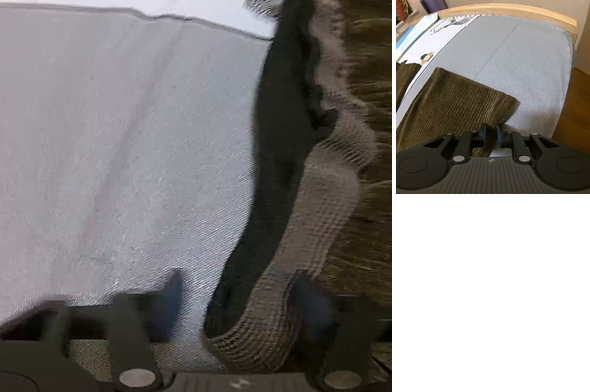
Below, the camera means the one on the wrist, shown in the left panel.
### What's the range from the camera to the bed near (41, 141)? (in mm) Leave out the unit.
225

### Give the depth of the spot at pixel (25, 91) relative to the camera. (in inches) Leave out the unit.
9.6

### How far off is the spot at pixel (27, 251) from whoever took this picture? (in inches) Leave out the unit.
7.7

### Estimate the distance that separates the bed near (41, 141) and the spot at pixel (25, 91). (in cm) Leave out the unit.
5.6

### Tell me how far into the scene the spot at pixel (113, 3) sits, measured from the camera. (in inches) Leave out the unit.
11.2

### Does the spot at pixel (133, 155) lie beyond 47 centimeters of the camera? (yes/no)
No

